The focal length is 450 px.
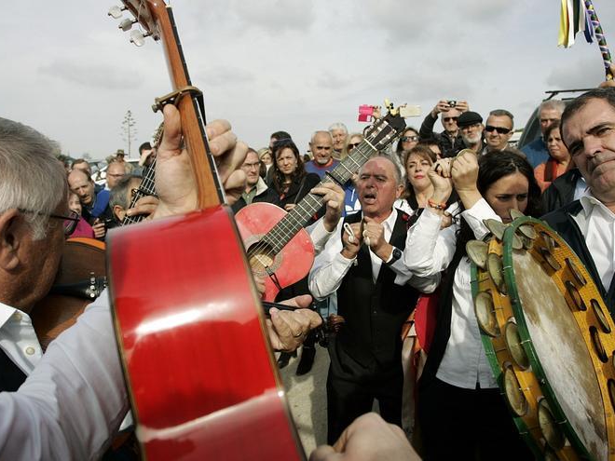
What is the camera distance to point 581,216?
2.30 metres

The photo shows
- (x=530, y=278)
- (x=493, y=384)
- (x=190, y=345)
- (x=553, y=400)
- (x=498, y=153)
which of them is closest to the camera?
(x=190, y=345)

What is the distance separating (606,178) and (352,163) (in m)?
1.68

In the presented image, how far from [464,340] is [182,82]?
6.69ft

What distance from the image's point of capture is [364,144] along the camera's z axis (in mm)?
3378

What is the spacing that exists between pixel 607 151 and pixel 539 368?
1.35 meters

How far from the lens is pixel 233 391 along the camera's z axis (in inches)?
35.9

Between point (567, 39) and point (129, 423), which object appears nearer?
point (129, 423)

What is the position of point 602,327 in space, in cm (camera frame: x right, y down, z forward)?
(114, 37, 171)

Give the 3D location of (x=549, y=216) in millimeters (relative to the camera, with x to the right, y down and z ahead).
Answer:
(1309, -76, 2410)

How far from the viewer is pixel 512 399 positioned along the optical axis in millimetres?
1402

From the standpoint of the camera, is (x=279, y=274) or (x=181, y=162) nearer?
(x=181, y=162)

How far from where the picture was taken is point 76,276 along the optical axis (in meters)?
2.37

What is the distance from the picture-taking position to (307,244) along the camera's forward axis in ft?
11.9

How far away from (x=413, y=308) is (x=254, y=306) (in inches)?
97.1

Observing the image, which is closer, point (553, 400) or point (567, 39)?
point (553, 400)

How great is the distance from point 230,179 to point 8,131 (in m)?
0.86

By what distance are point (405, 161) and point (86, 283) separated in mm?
3157

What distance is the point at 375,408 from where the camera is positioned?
413 cm

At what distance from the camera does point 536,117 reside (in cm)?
625

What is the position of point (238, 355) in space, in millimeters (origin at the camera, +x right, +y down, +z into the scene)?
(-144, 259, 927)

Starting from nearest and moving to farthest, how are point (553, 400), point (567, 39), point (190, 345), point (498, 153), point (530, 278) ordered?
point (190, 345) < point (553, 400) < point (530, 278) < point (498, 153) < point (567, 39)

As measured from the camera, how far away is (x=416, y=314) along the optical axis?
307 centimetres
